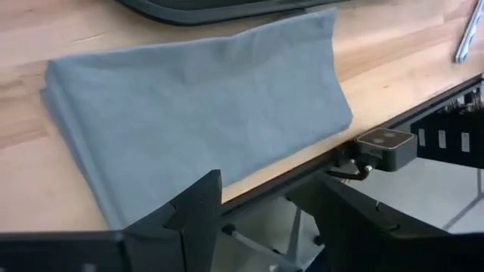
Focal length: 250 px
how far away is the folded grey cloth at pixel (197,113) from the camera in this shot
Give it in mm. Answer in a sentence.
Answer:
The camera is separated from the folded grey cloth by 208 mm.
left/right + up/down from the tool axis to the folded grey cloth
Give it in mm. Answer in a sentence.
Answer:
To point right at the folded grey cloth, I need to shift 51 mm to the left and 4 mm up.
